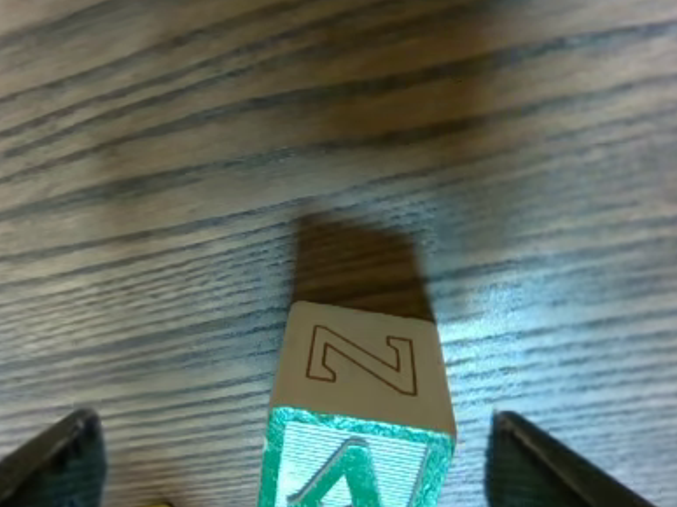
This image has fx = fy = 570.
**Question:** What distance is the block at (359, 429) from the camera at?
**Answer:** Roughly 90 mm from the viewpoint.

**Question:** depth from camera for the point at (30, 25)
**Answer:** I'd say 92 mm.

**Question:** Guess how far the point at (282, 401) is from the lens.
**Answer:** It's roughly 91 mm from the lens.

